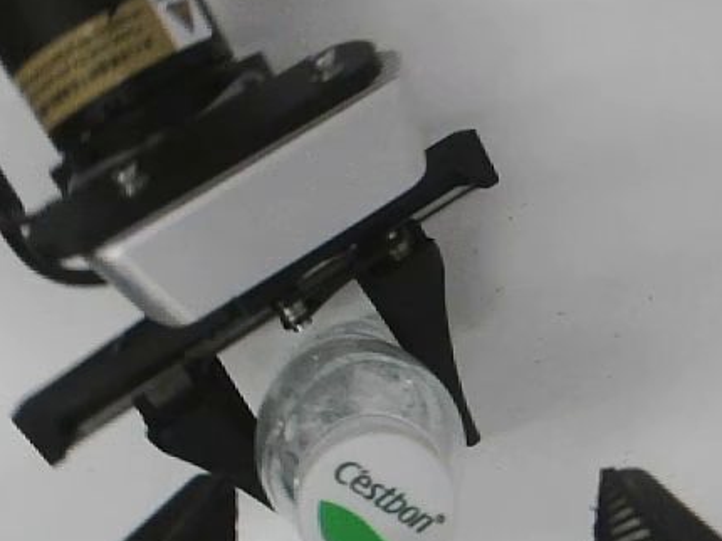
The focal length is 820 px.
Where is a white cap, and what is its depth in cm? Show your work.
Pixel: (376, 496)
Edge pixels: (298, 503), (454, 503)
Span in the image = 454 - 298 = 156 px
True span ≈ 3.0 cm
Distance from the camera = focal length × true span / span in the image = 820 × 3.0 / 156 = 15.8 cm
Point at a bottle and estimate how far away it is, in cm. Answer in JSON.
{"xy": [356, 446], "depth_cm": 15.4}
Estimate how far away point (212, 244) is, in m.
0.160
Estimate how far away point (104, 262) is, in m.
0.156
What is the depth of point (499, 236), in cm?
32.9
